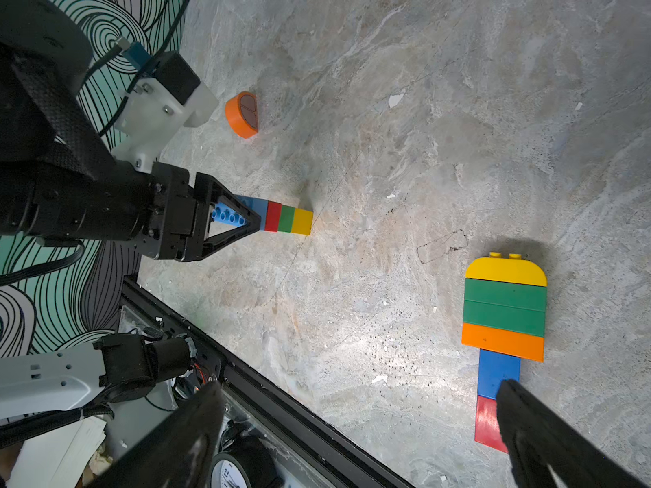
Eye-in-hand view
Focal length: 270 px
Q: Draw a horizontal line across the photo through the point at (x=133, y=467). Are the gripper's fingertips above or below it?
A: Above
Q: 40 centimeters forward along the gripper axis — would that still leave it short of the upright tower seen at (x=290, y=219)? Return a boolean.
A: False
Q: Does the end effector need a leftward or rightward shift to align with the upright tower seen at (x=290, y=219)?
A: left
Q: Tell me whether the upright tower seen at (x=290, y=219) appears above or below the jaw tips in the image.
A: Above
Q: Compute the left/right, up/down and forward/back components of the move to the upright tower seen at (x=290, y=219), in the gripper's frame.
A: Left: 8.4 centimeters, then down: 4.6 centimeters, then forward: 26.4 centimeters
